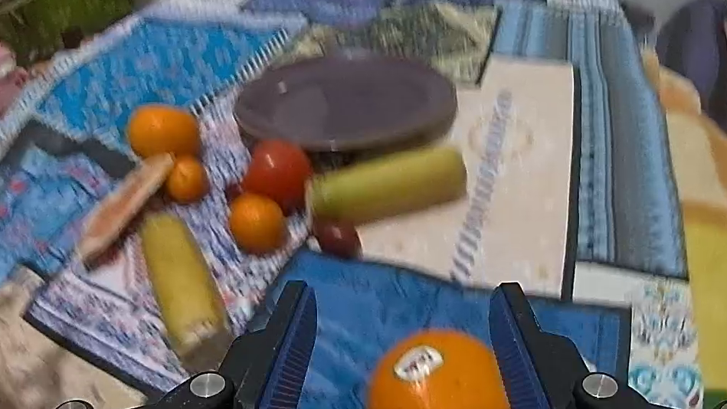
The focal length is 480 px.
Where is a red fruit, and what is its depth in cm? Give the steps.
Pixel: (279, 169)
Edges: (251, 159), (305, 185)
Apparent span = √((305 − 251)² + (185 − 159)²) = 60 px
Real span ≈ 4.1 cm
Depth = focal length × real span / apparent span = 480 × 4.1 / 60 = 32.8 cm
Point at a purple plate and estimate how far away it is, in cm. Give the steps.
Pixel: (321, 103)
Edges: (235, 103), (456, 103)
Apparent span = 456 − 235 = 221 px
Real span ≈ 19.2 cm
Depth = focal length × real span / apparent span = 480 × 19.2 / 221 = 41.7 cm
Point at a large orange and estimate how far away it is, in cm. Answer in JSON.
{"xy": [436, 404], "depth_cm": 17.9}
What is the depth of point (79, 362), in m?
0.219
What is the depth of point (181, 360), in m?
0.213
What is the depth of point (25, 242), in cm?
30.4
